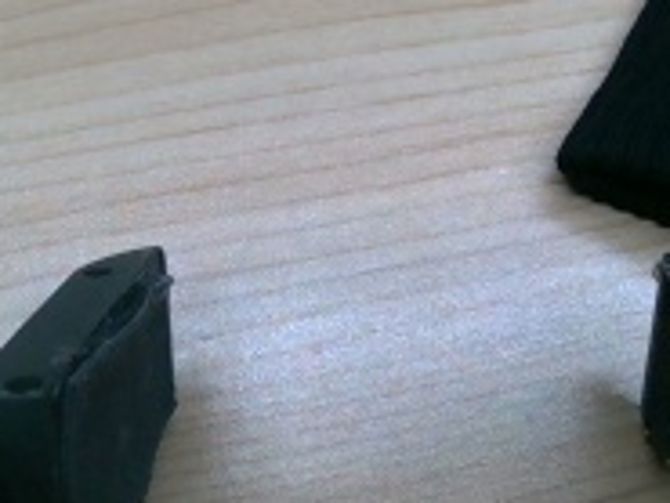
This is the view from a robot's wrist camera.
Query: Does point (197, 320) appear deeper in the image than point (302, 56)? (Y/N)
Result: N
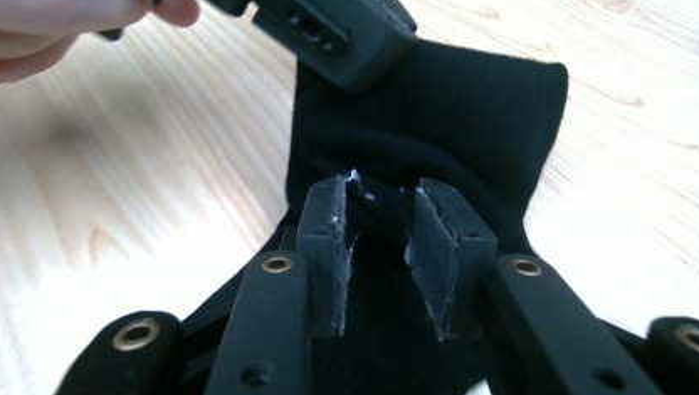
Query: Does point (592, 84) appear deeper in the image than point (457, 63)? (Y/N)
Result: Y
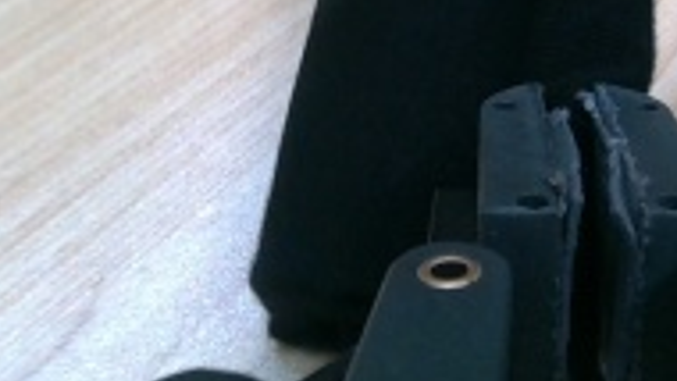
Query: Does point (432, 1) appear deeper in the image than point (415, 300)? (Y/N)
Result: Y
